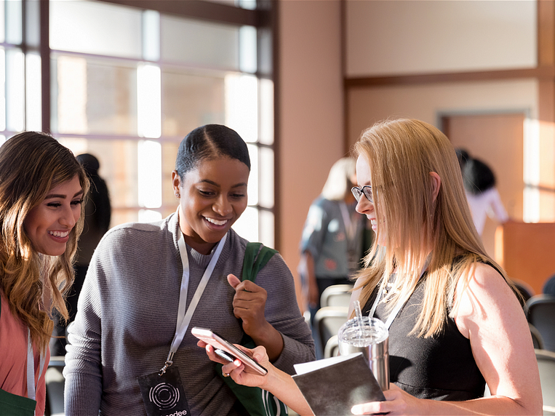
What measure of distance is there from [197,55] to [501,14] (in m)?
3.44

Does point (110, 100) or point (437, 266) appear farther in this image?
point (110, 100)

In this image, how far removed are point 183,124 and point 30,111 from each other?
1.77m

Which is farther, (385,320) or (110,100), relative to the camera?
(110,100)

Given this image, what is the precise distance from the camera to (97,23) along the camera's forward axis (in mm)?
5912

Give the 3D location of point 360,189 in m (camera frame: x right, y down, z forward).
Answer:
(0.18, -0.04, 1.49)

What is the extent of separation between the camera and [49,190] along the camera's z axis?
151 centimetres

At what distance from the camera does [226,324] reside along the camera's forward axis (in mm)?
1631

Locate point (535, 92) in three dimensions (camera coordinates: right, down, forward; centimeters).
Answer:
(287, -129, 755)

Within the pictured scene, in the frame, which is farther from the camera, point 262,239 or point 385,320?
point 262,239

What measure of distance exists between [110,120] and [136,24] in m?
0.98

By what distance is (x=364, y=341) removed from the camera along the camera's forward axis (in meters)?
1.18

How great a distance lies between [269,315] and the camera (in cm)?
171

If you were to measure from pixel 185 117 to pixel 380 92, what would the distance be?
8.91 feet

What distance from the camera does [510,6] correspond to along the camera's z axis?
24.6 feet

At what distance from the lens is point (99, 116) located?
236 inches

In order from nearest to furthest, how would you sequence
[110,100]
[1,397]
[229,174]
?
[1,397], [229,174], [110,100]

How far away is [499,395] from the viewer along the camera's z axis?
134 cm

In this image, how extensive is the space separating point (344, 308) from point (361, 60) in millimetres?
4939

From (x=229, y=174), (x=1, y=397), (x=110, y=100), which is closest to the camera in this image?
(x=1, y=397)

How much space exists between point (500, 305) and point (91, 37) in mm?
5294

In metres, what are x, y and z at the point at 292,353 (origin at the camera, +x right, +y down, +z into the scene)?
(0.04, 0.36, 1.65)

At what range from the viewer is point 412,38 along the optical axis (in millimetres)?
7973
